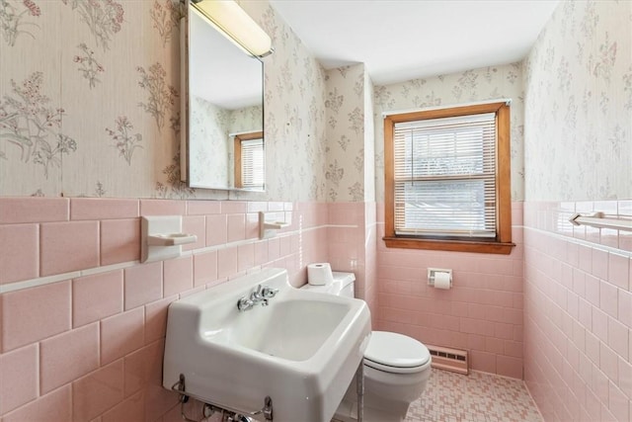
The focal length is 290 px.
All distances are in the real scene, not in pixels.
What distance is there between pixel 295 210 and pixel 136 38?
108 cm

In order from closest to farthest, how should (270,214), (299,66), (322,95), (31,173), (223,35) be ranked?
(31,173) < (223,35) < (270,214) < (299,66) < (322,95)

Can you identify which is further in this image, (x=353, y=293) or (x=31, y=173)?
(x=353, y=293)

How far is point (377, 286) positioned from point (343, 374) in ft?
5.48

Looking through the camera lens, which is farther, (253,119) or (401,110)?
(401,110)

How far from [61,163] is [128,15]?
0.45 m

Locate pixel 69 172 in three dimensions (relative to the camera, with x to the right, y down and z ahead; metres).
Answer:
(-0.55, -0.09, 0.65)

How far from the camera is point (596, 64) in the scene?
1131mm

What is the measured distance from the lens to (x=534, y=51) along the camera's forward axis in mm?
1813

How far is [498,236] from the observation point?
2.14 meters

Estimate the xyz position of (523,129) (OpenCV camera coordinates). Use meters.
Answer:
(1.46, -0.57, 2.04)

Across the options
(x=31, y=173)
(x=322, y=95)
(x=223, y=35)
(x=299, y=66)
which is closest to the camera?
(x=31, y=173)

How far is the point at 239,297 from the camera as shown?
1.03 metres

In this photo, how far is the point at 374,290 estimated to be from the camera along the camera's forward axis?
2.32 m

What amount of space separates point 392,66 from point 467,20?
0.57 metres

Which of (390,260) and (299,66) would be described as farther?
(390,260)

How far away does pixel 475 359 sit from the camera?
214cm

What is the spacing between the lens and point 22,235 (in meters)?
0.56

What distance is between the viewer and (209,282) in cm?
103

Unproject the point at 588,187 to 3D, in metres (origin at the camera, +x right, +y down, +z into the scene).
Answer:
(1.12, -0.10, 1.19)

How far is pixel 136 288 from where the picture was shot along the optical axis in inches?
30.7

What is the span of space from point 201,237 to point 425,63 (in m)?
1.95

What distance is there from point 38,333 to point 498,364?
100 inches
